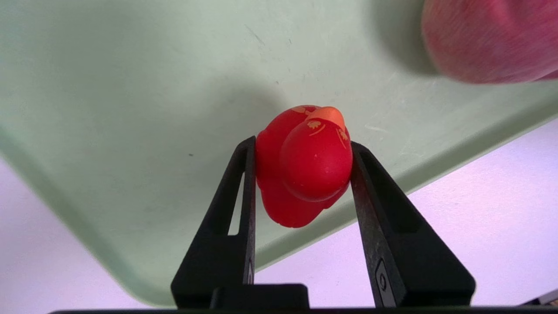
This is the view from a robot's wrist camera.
Input: At which pixel can you see an orange beak, and how far away, in cm? Answer "can't see it" if you can't see it.
Output: column 329, row 114, 12.0 centimeters
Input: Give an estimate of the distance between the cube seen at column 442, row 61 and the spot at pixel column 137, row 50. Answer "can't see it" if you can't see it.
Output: can't see it
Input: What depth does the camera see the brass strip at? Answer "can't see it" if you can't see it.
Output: can't see it
Input: Based on this photo, what's the distance between the spot at pixel column 202, row 227 and the spot at pixel column 256, row 263?
Output: It's about 10.6 centimeters.
Input: Estimate the camera's range to the spot at pixel column 62, row 145.
Output: Roughly 16.1 centimeters from the viewpoint.
